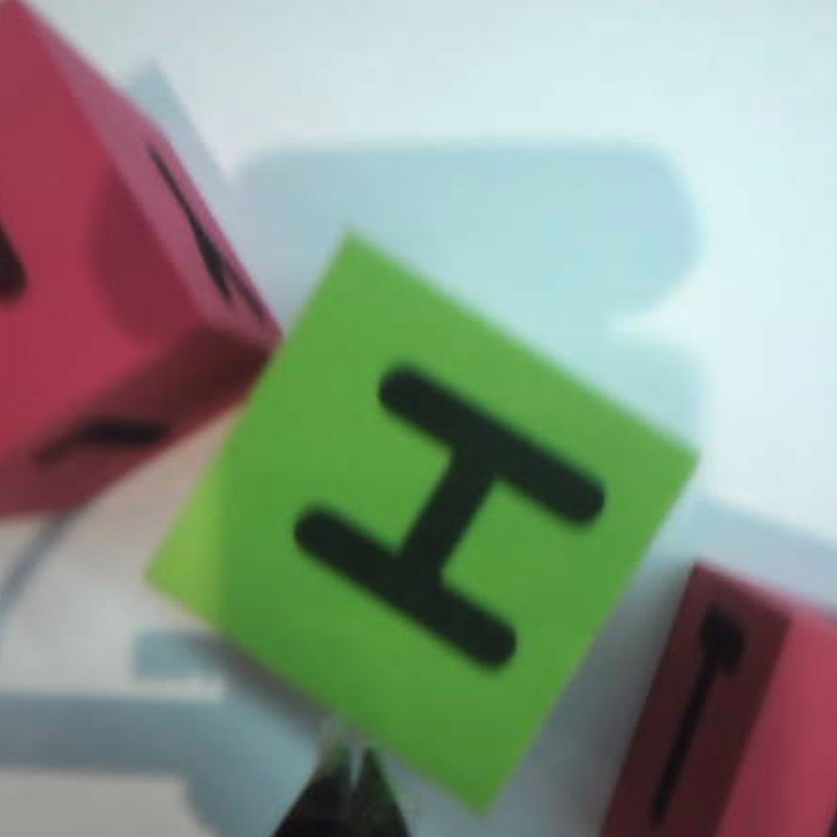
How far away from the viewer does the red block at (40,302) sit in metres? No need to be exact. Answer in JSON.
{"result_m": 0.11}
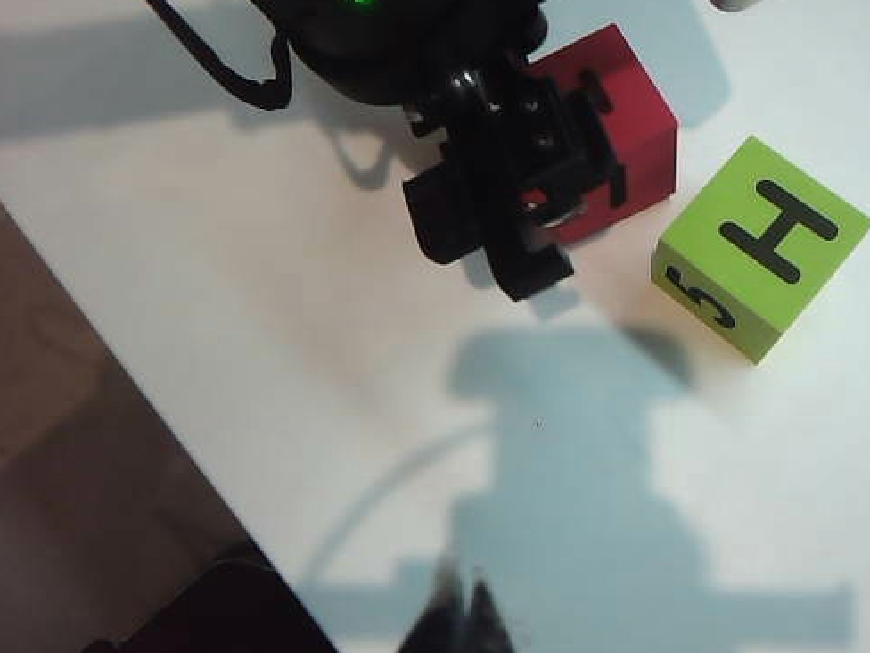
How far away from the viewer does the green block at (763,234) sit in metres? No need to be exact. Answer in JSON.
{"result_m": 0.27}
